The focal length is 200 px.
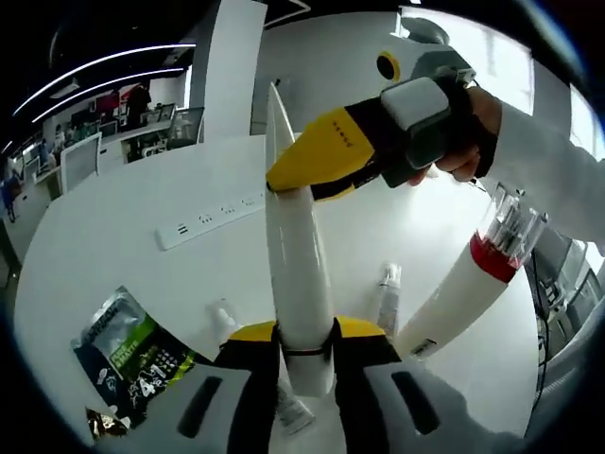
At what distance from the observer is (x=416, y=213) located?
0.396m

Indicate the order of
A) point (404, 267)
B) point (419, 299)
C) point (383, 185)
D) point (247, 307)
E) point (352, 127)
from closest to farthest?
point (352, 127) < point (247, 307) < point (419, 299) < point (404, 267) < point (383, 185)

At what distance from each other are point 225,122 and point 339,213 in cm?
260.9

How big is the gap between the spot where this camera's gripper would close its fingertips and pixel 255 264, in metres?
0.116

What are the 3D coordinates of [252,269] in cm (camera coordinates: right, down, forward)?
(-6.1, 4.7, 21.9)

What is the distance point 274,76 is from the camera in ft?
8.266

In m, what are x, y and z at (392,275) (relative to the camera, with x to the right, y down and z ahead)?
(0.100, 0.056, 0.212)

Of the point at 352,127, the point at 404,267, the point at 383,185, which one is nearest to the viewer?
the point at 352,127

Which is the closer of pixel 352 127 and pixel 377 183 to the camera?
pixel 352 127

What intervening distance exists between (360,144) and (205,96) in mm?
2651

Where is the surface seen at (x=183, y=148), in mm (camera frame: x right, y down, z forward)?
(-474, -303, 624)

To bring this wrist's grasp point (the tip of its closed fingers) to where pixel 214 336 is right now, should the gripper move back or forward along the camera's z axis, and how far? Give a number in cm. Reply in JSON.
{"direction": "forward", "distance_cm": 2.1}

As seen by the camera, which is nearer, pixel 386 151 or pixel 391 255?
pixel 386 151

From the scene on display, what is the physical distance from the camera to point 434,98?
65 millimetres

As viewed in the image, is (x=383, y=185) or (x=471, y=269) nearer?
(x=471, y=269)

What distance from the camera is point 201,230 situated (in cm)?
26.0

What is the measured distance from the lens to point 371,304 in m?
0.197

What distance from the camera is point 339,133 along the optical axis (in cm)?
7.9

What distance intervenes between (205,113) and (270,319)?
8.618 ft

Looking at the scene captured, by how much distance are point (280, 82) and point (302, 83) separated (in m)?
0.451

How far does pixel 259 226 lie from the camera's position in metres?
0.286

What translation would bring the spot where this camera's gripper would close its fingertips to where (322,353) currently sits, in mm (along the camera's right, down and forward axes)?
(11, 13, -38)

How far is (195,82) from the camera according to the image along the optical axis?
1.827 m

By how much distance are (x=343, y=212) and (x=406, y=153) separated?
266 millimetres

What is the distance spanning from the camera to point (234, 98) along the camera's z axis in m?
2.143

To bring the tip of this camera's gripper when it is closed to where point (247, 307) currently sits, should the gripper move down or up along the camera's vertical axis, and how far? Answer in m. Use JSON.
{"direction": "down", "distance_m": 0.027}

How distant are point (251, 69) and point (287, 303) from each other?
119.33 inches
